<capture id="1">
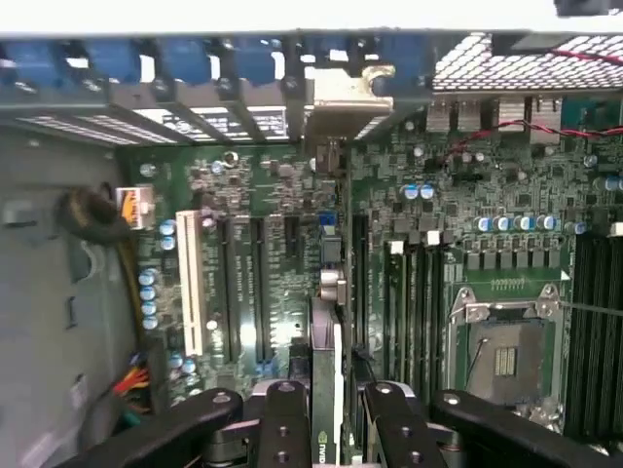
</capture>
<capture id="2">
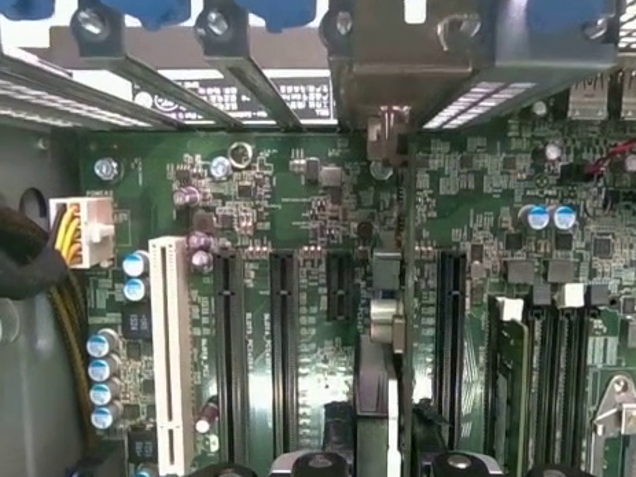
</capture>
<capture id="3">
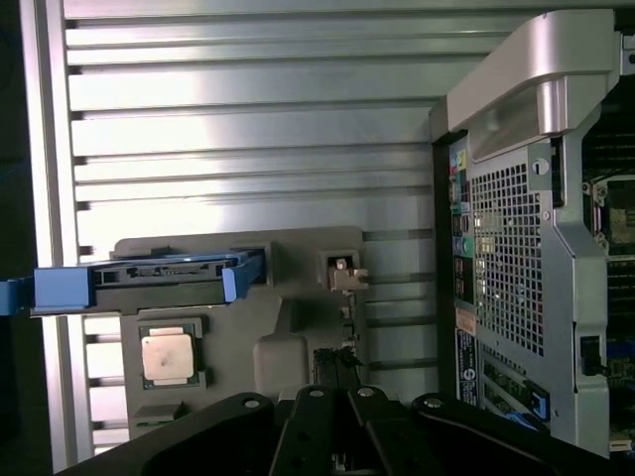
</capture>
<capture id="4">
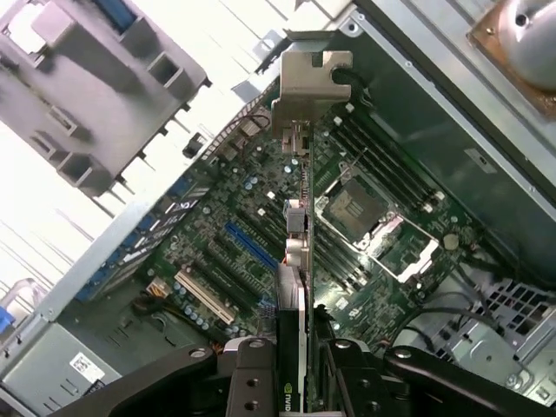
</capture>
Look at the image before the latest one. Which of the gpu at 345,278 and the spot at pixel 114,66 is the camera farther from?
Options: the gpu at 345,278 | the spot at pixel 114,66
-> the spot at pixel 114,66
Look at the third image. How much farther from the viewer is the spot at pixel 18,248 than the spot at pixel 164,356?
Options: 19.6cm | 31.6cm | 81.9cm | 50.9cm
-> 81.9cm
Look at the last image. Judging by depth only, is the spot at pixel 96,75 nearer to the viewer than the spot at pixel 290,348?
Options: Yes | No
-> No
